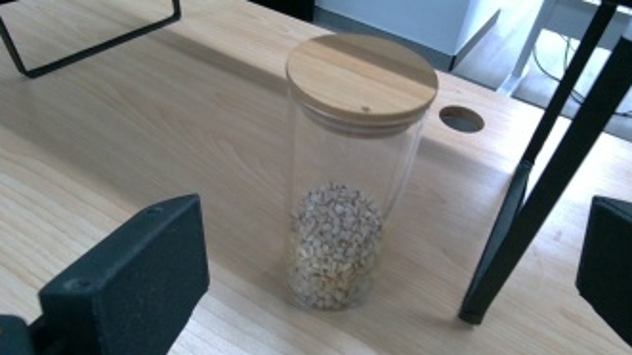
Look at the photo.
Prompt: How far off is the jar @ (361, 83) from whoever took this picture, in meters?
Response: 0.176 meters

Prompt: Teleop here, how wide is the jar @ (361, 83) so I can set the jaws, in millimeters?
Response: 57 millimeters

